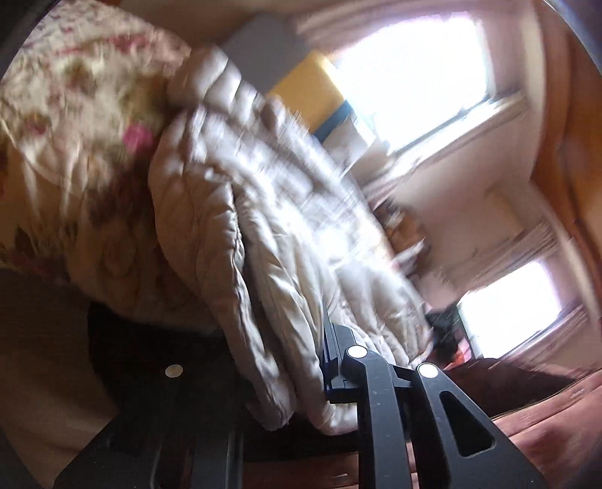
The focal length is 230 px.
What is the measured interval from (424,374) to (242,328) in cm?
6.7

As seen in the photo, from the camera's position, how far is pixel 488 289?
2.404 m

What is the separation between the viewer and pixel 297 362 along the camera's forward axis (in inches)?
3.15

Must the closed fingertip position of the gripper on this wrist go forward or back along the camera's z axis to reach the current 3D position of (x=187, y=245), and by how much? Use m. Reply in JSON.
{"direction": "back", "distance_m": 0.036}

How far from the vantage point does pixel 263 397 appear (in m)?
0.074

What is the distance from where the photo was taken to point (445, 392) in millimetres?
54

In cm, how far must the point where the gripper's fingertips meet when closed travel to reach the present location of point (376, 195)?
206.6

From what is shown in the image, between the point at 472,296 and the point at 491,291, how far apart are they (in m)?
0.319

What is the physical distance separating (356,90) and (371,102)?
17.7 centimetres

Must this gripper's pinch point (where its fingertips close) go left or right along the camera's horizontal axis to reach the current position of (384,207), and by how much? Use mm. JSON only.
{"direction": "right", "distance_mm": 834}

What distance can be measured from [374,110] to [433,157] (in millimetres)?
700

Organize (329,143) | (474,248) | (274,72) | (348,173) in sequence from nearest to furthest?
(274,72), (329,143), (348,173), (474,248)

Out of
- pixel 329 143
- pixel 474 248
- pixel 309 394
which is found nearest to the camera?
pixel 309 394

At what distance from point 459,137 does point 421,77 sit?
0.655 meters

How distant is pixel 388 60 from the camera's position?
1.182 m

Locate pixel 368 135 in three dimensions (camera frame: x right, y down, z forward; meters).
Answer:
(0.435, -0.746, 1.332)

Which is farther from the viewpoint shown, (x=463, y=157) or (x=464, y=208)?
(x=464, y=208)

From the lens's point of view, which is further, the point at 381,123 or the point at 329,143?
the point at 381,123

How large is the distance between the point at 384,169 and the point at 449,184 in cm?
92.4

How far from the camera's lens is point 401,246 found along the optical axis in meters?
2.386

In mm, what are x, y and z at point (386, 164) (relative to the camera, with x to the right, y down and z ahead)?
(812, -823, 2009)

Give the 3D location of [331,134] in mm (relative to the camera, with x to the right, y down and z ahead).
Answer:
(175, -687, 1247)

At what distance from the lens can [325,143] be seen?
4.150ft

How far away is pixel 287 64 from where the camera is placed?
0.898 meters

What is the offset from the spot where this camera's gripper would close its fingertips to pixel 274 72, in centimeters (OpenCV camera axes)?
(-13.8, -93.0, 78.0)

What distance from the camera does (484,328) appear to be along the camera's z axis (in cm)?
232.1
